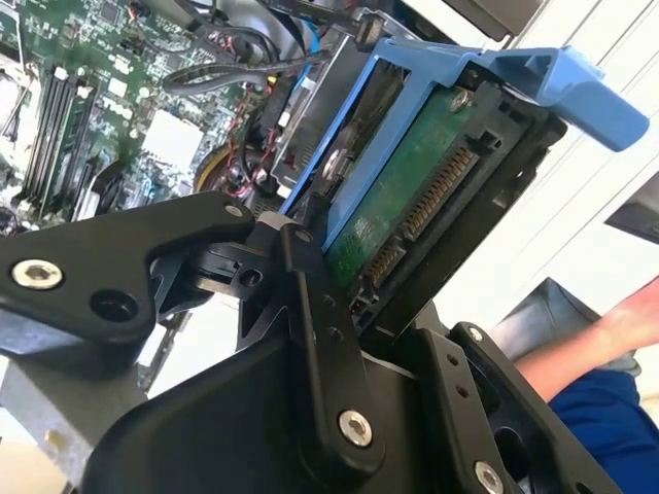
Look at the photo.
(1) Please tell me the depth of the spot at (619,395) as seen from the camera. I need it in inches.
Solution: 29.0 in
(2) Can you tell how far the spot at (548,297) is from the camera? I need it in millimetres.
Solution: 749 mm
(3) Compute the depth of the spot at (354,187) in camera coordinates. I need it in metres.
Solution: 0.127 m
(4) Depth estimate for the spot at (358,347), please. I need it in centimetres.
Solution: 8.3 cm
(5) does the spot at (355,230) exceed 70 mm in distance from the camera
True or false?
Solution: True
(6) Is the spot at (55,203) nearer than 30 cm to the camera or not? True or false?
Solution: False
